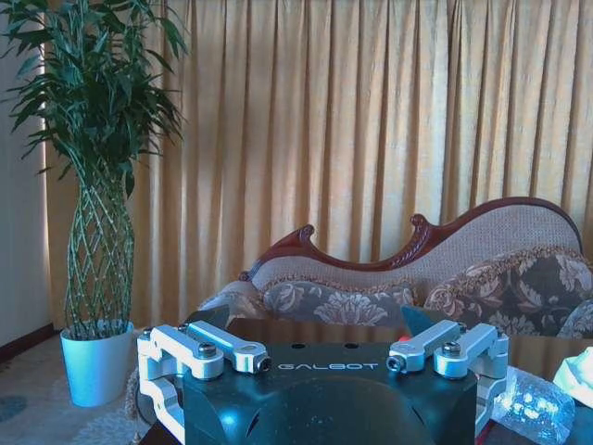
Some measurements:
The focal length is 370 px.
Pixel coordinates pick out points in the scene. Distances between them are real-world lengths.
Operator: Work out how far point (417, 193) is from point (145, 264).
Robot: 1.88 m
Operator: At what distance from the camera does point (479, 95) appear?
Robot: 2.30 m
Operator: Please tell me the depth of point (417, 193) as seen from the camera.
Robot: 2.34 m
